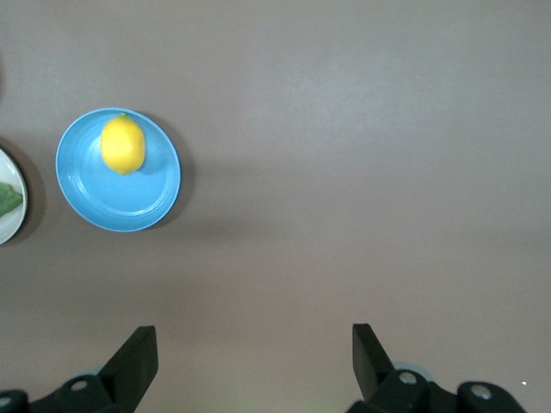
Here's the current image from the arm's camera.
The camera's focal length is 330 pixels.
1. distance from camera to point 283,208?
22.2in
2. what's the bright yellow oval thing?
a lemon
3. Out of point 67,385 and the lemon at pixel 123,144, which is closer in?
Point 67,385
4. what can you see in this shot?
two plates, a lemon, something green, black gripper fingers
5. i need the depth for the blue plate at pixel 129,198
21.8in
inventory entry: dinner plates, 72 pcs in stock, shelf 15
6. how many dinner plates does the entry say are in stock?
the entry says there are 72 pcs in stock.
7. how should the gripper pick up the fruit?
close gently around its sides from above so it doesn't get squashed or roll away.
